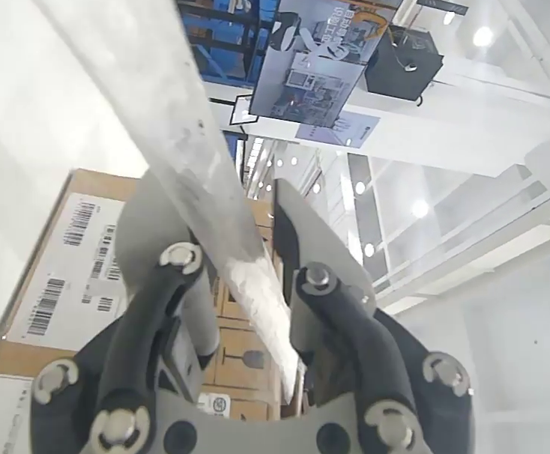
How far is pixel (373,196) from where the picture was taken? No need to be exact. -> 617 cm.
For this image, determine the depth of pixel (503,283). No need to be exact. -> 540 cm.
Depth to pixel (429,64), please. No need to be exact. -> 372 cm.
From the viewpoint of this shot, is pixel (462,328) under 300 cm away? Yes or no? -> No.
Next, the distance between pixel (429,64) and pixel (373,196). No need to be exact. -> 273 cm.
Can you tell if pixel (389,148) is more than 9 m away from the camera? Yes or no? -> No.
